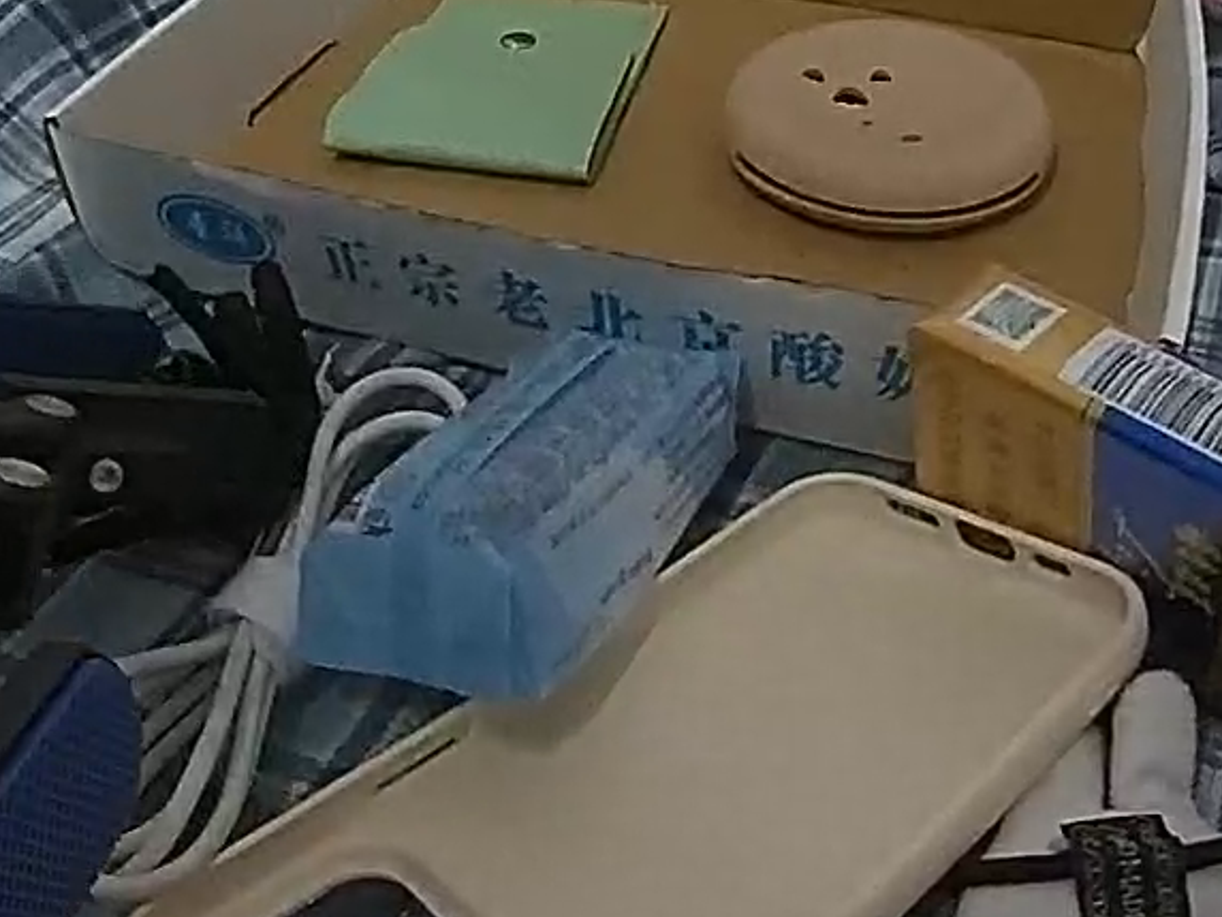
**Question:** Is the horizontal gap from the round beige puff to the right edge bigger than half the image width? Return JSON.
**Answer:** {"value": "no"}

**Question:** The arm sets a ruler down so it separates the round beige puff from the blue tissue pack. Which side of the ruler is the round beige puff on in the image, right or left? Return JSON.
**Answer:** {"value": "right"}

